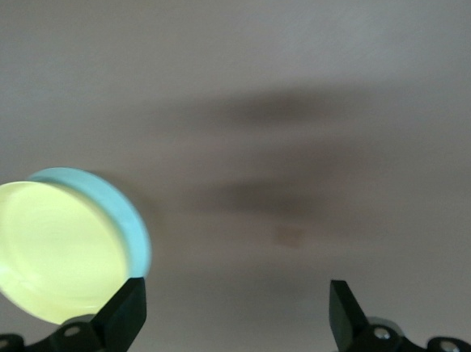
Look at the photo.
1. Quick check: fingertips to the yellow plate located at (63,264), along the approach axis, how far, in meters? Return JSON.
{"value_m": 0.200}
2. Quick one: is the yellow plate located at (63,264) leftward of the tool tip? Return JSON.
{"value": true}
